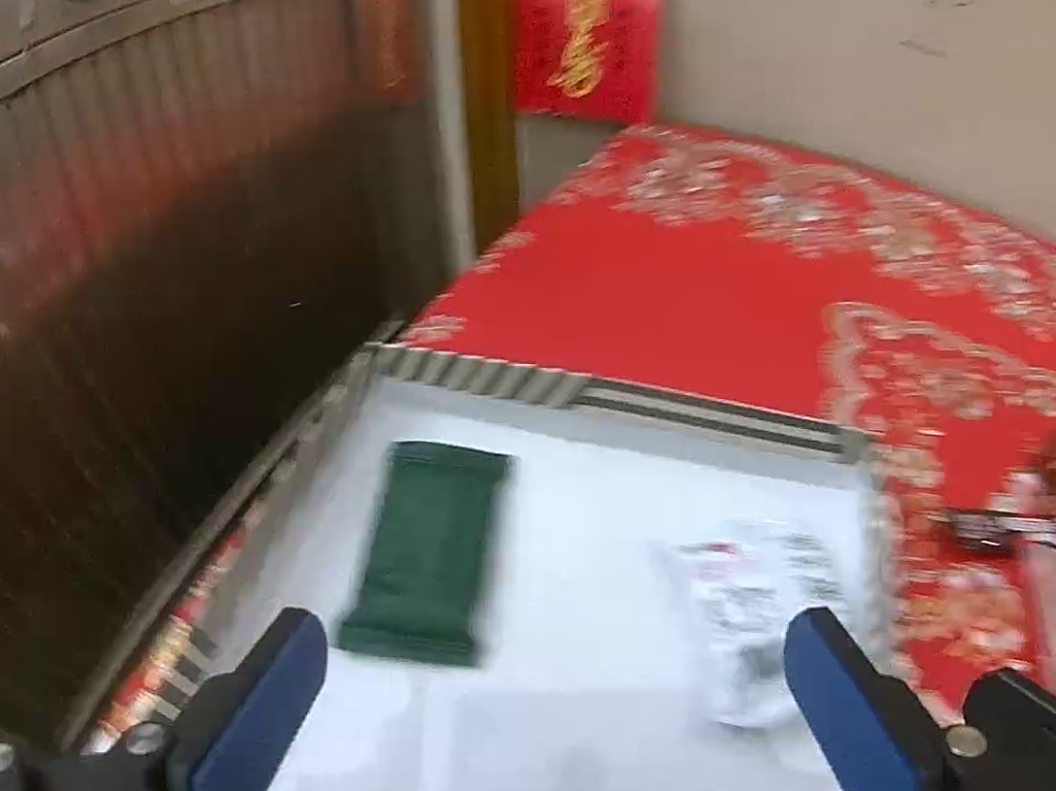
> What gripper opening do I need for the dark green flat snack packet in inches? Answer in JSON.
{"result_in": 1.8}
